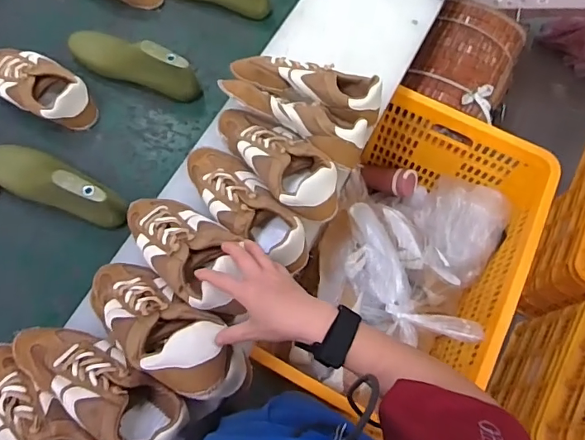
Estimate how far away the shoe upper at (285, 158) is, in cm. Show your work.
Edge pixels: (219, 118), (337, 204)
True size ≈ 22.0 cm
Size in pixels = √((337 - 219)² + (204 - 118)²) = 146 px
Focal length ≈ 470 px
Distance from the camera = focal length · true size / size in pixels = 470 · 22.0 / 146 = 70.8 cm
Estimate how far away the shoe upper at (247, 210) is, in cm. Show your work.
Edge pixels: (190, 152), (305, 265)
True size ≈ 23.6 cm
Size in pixels = √((305 - 190)² + (265 - 152)²) = 161 px
Distance from the camera = focal length · true size / size in pixels = 470 · 23.6 / 161 = 68.9 cm
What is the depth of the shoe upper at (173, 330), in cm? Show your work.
Edge pixels: (92, 280), (228, 373)
True size ≈ 20.4 cm
Size in pixels = √((228 - 92)² + (373 - 280)²) = 165 px
Distance from the camera = focal length · true size / size in pixels = 470 · 20.4 / 165 = 58.1 cm
